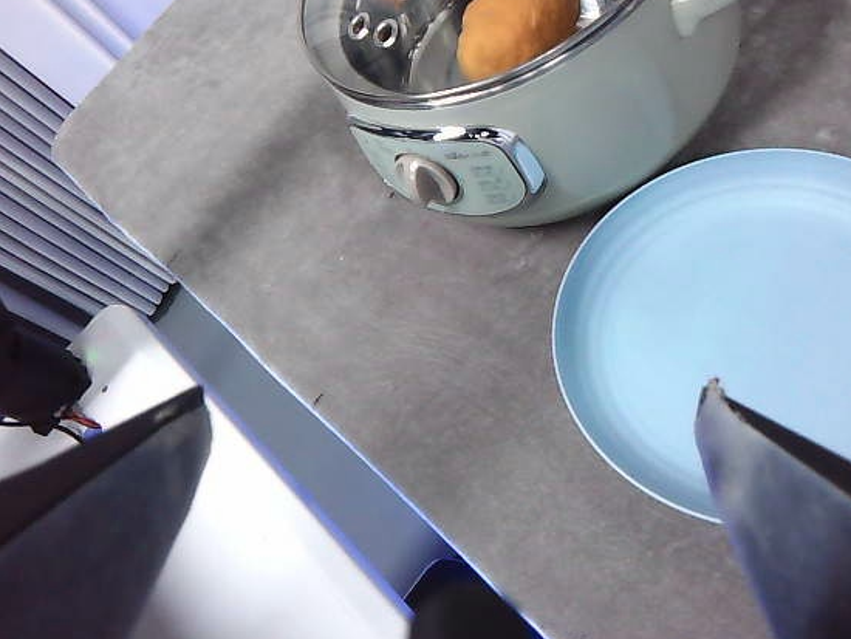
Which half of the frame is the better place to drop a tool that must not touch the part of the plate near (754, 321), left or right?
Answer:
Left.
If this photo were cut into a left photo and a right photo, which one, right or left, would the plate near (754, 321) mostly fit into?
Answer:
Right.
